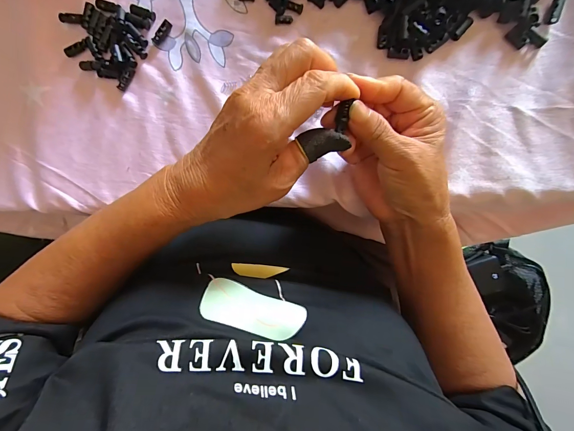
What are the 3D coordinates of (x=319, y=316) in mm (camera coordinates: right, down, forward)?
(24, 78, 233)

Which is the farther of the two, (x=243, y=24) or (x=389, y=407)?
(x=243, y=24)

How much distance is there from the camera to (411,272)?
28.2 centimetres

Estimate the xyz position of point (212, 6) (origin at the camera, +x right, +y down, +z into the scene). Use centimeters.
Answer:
(-7.5, -20.6, 30.0)

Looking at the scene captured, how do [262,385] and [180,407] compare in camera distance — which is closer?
[180,407]

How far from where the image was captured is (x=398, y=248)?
0.925 ft

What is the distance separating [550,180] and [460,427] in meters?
0.222

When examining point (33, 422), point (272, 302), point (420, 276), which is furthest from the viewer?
point (420, 276)

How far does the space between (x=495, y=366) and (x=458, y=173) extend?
18.1 cm

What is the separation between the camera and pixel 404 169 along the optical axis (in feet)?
0.733

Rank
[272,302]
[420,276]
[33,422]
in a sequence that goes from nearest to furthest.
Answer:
[33,422] → [272,302] → [420,276]

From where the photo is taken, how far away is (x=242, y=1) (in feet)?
0.977

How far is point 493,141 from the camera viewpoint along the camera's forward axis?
28.5cm

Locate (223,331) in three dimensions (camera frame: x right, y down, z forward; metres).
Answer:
(-0.043, 0.078, 0.198)

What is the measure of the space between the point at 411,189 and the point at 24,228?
18.88 inches

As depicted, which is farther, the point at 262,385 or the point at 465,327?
the point at 465,327

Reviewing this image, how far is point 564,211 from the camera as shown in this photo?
0.307m

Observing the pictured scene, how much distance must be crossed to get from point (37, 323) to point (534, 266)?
0.763 meters

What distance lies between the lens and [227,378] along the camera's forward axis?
0.584 feet

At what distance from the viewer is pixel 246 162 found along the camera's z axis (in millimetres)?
188

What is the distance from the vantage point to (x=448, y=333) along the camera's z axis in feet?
0.926

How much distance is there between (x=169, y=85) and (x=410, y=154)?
239 millimetres

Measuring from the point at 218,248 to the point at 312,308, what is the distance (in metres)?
0.102
